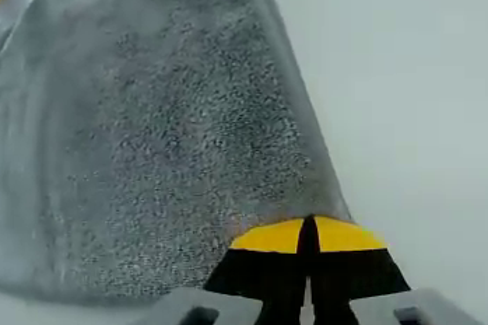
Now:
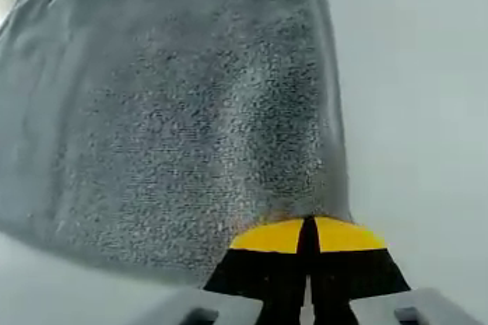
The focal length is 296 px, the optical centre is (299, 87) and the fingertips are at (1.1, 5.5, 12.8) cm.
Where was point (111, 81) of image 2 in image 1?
[77, 118]
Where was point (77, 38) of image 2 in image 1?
[36, 79]
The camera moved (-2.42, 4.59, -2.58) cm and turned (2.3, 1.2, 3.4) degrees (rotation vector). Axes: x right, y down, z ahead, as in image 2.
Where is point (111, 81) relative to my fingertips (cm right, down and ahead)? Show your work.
In image 1: (77, 118)
Lens distortion: too large to triangulate
Depth: about 15.7 cm
Right of the camera: about -11.7 cm
Down from the camera: about -0.4 cm
Offset = (right, down, depth) - fingertips = (-11.7, -0.4, 15.7) - (1.1, 5.5, 12.8) = (-12.8, -5.9, 2.9) cm
Would the fingertips close on that exact spot? no
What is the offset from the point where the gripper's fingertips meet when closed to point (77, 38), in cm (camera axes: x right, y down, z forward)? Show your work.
In image 1: (36, 79)
Lens distortion: too large to triangulate
Depth: about 17.3 cm
Right of the camera: about -16.6 cm
Down from the camera: about -3.7 cm
Offset = (right, down, depth) - fingertips = (-16.6, -3.7, 17.3) - (1.1, 5.5, 12.8) = (-17.7, -9.2, 4.5) cm
Would the fingertips close on that exact spot? no
